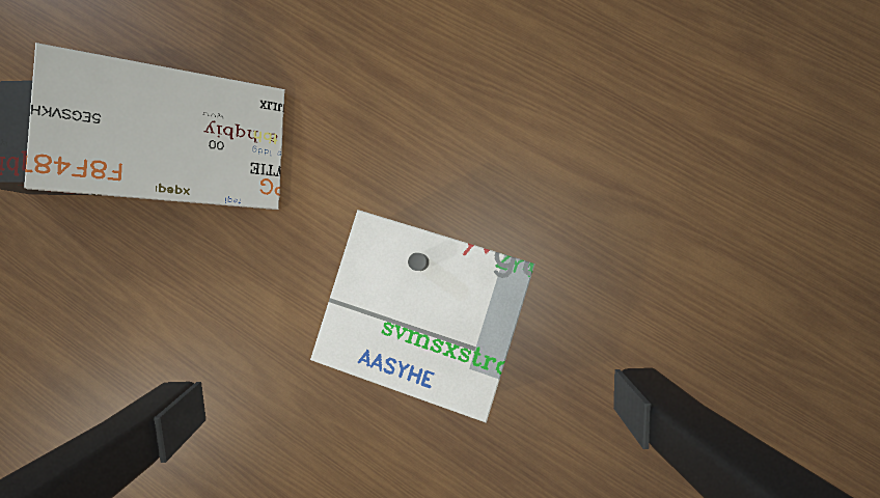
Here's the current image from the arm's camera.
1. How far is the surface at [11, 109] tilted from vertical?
90°
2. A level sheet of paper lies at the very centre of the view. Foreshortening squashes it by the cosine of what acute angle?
8°
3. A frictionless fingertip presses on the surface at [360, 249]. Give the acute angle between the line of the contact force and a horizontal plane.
90°
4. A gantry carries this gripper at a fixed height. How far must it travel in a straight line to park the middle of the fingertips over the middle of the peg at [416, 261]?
4 cm
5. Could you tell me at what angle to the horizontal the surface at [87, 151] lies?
32°
